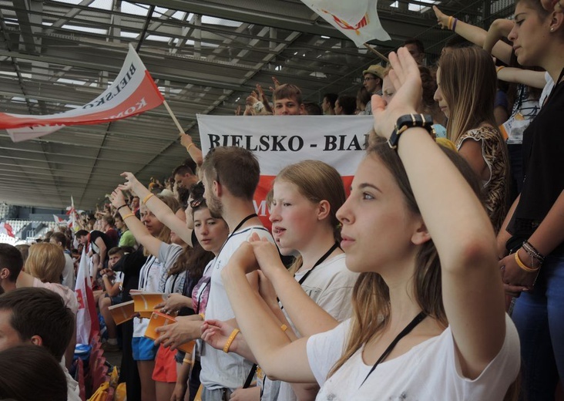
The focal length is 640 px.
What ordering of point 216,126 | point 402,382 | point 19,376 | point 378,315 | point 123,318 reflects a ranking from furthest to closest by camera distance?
1. point 216,126
2. point 123,318
3. point 19,376
4. point 378,315
5. point 402,382

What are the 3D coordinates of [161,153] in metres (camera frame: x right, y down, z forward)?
(-3.88, -1.52, 20.55)

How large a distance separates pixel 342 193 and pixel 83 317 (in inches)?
185

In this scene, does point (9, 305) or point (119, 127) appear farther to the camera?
point (119, 127)

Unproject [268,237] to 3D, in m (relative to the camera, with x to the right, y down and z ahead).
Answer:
(-0.06, 0.17, 2.92)

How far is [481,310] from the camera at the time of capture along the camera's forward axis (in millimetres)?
1088

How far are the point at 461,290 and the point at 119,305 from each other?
10.0 ft

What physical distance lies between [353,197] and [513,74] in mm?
2288

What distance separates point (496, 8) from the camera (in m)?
7.83

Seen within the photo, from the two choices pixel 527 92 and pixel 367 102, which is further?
pixel 367 102

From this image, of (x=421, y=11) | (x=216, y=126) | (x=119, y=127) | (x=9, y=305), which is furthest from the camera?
(x=119, y=127)

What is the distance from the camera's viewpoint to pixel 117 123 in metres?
16.4

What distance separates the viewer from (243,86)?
39.2 ft

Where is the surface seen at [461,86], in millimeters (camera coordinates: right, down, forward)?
(770, -488, 2746)

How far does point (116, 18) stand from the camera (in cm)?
944

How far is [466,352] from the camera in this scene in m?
1.16

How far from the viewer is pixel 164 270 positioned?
16.8 ft

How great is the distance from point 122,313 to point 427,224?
3.03 meters

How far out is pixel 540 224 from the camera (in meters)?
2.12

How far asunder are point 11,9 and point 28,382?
821 cm

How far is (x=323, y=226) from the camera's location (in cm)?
259

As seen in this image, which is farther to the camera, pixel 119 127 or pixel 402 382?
pixel 119 127

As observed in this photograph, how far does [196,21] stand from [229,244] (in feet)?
22.7
